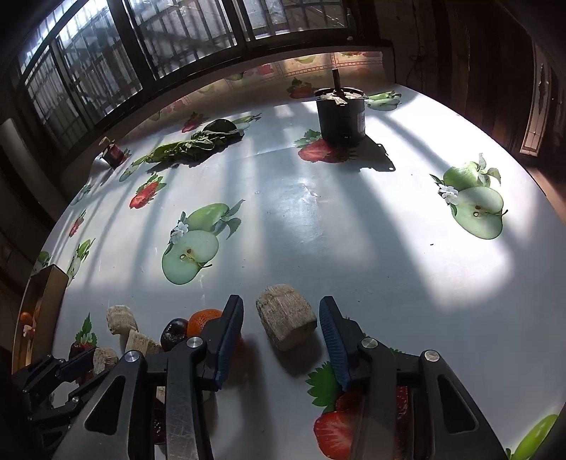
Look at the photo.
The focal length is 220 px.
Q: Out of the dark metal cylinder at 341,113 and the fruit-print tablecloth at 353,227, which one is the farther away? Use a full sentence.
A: Between the fruit-print tablecloth at 353,227 and the dark metal cylinder at 341,113, the one that lies farther from the camera is the dark metal cylinder.
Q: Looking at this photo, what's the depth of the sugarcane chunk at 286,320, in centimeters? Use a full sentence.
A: The camera sees the sugarcane chunk at 286,320 at a depth of 10.3 centimeters.
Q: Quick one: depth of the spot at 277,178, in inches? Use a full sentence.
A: The camera is separated from the spot at 277,178 by 8.4 inches.
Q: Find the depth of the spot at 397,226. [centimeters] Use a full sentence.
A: The spot at 397,226 has a depth from the camera of 14.6 centimeters.
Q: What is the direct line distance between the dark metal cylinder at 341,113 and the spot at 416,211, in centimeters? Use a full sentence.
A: The distance from the dark metal cylinder at 341,113 to the spot at 416,211 is 13.3 centimeters.
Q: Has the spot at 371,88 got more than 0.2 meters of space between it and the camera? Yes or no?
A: yes
